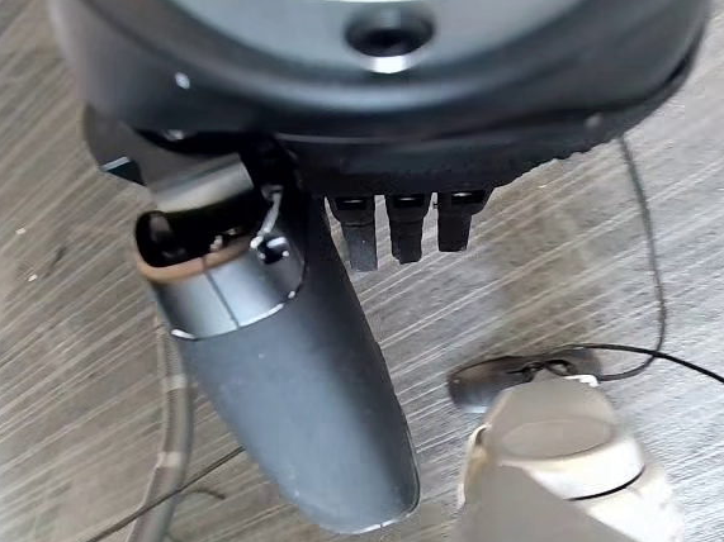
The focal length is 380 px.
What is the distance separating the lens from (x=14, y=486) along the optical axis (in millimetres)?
792

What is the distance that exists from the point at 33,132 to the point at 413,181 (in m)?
1.00

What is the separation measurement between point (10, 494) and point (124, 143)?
3.789ft

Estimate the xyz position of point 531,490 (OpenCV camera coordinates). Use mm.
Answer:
(86, 111, 188)

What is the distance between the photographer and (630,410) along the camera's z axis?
1.608 feet

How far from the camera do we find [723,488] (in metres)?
0.46

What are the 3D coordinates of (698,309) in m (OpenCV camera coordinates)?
(0.417, 0.049, 0.475)

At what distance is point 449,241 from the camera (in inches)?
5.76

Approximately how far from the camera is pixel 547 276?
521 mm

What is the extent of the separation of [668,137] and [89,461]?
3.631 feet

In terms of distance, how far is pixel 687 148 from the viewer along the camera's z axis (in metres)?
0.48

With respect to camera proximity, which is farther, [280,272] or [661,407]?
[661,407]

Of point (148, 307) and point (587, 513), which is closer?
point (587, 513)

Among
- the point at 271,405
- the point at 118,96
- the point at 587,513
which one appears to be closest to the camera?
the point at 118,96

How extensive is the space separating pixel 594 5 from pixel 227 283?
0.06 meters

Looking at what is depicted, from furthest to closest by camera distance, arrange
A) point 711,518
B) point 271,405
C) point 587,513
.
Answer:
point 711,518 → point 587,513 → point 271,405

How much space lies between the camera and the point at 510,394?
0.33 meters

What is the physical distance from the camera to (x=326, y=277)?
0.08 meters

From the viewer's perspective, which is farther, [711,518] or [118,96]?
[711,518]

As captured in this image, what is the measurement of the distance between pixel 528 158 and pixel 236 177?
4.8 cm

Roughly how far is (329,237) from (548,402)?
272 millimetres

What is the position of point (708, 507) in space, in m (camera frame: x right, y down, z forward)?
(0.440, 0.300, 0.465)

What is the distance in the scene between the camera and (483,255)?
1.781 feet
